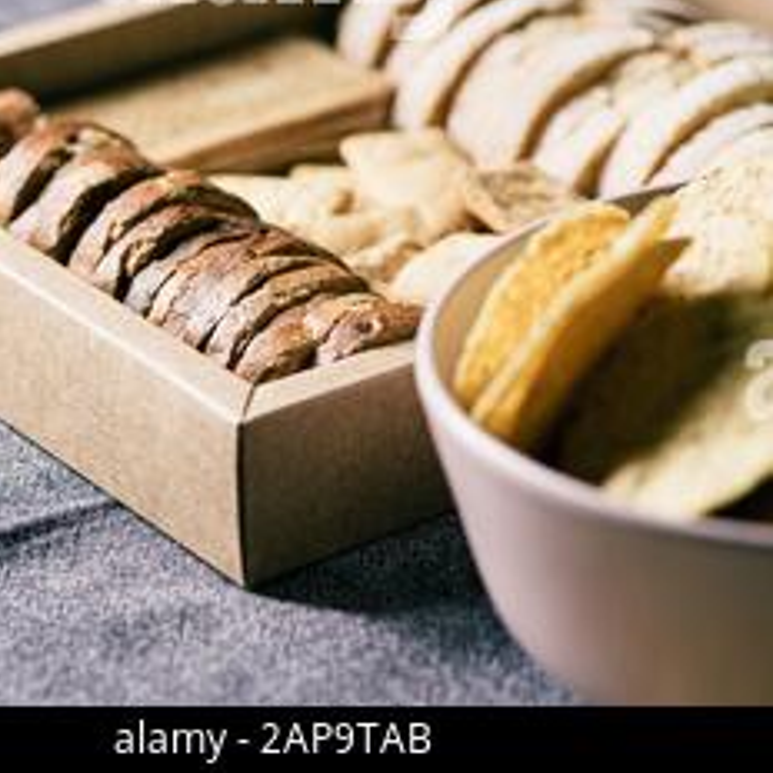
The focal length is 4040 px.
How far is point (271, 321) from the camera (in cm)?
85.8
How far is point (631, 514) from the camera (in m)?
0.748
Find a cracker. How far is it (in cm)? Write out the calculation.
Location: (578, 331)
Edge pixels: (494, 434), (671, 204)
Span in pixels = √((671 − 494)² + (434 − 204)²) = 290 px
Physical span ≈ 5.6 cm
Distance = focal length × physical span / span in pixels = 4040 × 5.6 / 290 = 78.0 cm
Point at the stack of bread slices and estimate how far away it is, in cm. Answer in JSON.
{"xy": [141, 234], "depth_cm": 88.7}
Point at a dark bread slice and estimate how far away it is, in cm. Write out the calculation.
Location: (134, 211)
Edge pixels: (71, 268), (211, 184)
Span in pixels = √((211 − 71)² + (268 − 184)²) = 163 px
Physical span ≈ 3.6 cm
Distance = focal length × physical span / span in pixels = 4040 × 3.6 / 163 = 89.2 cm
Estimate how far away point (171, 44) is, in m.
1.037
